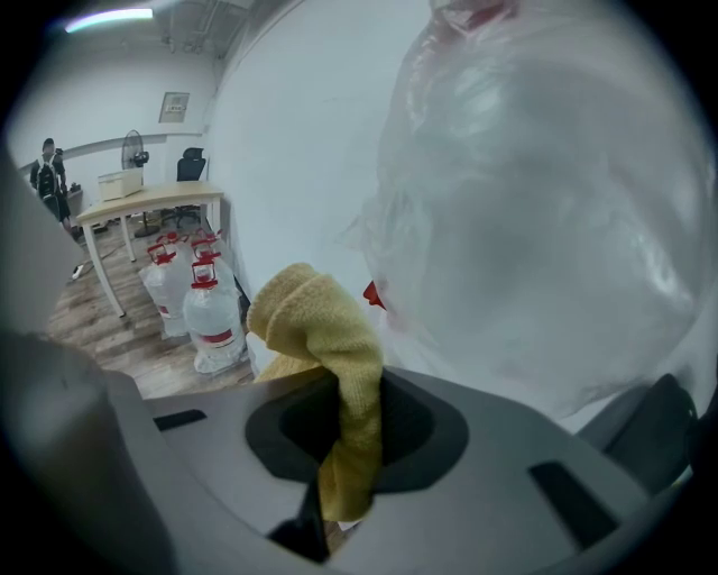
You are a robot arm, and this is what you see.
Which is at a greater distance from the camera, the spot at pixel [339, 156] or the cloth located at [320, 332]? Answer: The spot at pixel [339, 156].
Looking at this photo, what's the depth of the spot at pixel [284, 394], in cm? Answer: 6.3 centimetres.
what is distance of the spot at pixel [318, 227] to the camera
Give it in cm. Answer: 45.0 centimetres.
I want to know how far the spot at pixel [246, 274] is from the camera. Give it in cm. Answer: 97.1 centimetres.
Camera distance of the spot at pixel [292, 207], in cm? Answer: 51.1 centimetres.
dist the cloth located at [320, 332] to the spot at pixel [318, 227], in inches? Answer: 16.6 inches.
